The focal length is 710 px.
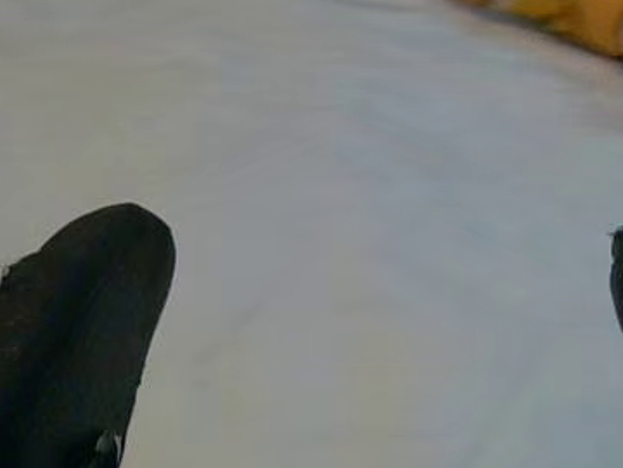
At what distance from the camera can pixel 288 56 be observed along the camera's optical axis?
0.534 meters

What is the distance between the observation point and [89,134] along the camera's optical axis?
0.475 m

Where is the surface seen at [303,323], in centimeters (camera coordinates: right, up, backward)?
(-0.3, -4.2, -33.6)

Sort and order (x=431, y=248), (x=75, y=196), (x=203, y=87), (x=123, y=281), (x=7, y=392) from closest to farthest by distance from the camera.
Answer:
(x=7, y=392) → (x=123, y=281) → (x=431, y=248) → (x=75, y=196) → (x=203, y=87)

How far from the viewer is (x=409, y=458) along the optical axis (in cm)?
28.2

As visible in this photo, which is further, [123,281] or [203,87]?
[203,87]

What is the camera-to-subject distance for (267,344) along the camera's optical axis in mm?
329

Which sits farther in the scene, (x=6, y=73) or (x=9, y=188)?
(x=6, y=73)

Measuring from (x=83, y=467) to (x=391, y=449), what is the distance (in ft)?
0.744

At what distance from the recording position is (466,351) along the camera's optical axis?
0.315 metres

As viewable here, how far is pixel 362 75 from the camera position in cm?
50.0

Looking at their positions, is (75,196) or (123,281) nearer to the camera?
(123,281)

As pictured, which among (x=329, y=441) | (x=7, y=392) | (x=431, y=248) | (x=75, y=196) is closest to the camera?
(x=7, y=392)

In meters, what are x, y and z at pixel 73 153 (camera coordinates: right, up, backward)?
(-0.153, 0.052, -0.460)

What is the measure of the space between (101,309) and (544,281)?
0.968ft

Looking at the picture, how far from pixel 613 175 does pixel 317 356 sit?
200 millimetres

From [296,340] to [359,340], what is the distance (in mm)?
28

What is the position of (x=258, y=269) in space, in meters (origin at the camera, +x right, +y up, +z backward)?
(-0.027, -0.018, -0.365)

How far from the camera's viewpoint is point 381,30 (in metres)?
0.553

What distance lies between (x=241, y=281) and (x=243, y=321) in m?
0.026

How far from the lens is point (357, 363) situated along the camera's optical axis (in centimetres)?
31.6

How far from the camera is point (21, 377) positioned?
0.210 feet

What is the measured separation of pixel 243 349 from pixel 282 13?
35.7 centimetres
